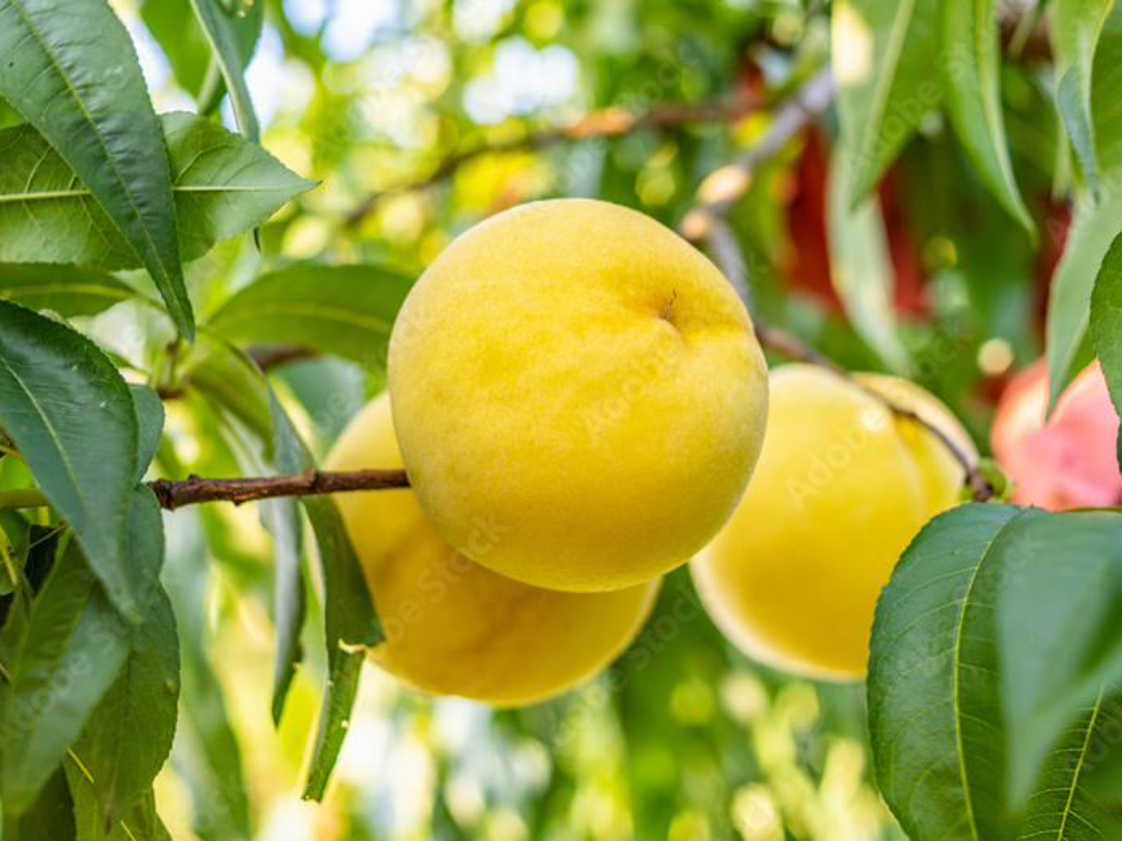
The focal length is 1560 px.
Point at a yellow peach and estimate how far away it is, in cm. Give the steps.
Position in the image: (575, 397)
Edge pixels: (507, 213), (646, 577)
Apparent size = sqrt((646 - 507)**2 + (577 - 213)**2) = 390 px
True size ~ 7.1 cm
Distance = focal length * true size / apparent size = 1560 * 7.1 / 390 = 28.4 cm
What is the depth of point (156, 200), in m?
0.262
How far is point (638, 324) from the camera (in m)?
0.285
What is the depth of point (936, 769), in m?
0.258
